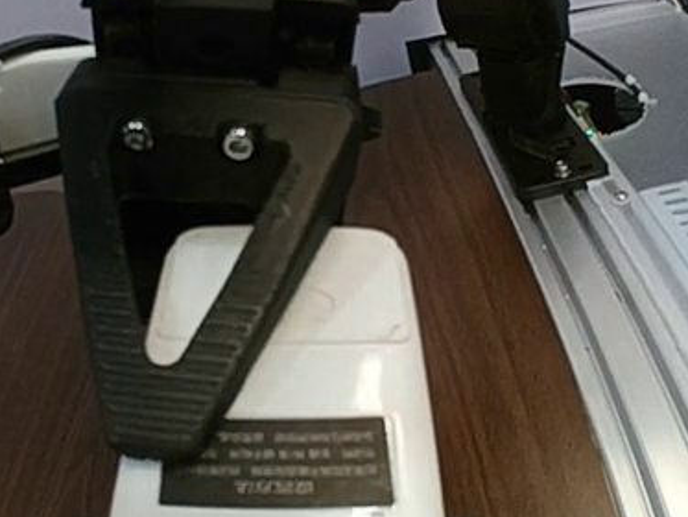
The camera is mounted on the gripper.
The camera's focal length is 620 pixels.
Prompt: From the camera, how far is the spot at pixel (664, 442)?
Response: 256 mm

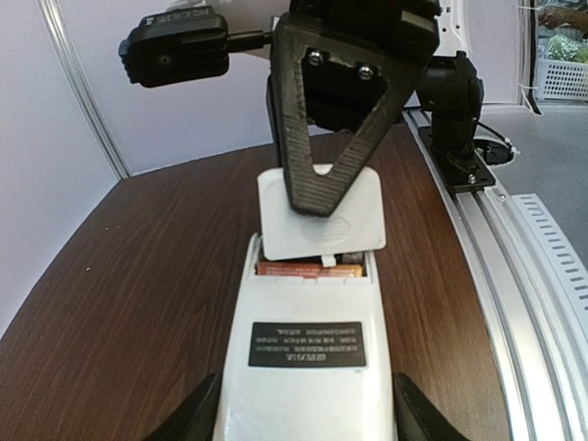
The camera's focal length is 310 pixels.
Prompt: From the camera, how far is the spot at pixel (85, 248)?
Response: 484 mm

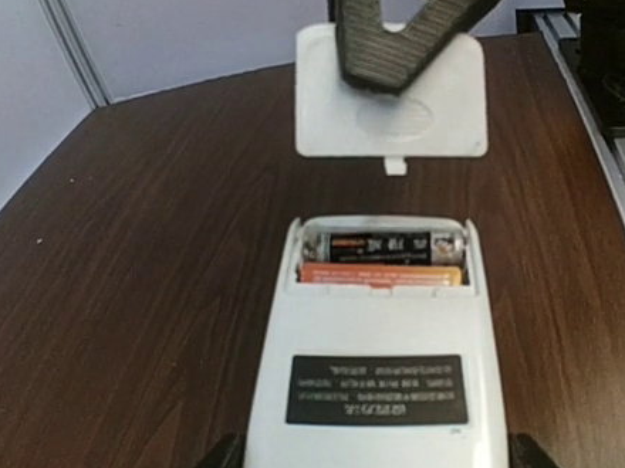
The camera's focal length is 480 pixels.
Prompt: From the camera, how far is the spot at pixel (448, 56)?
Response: 110 mm

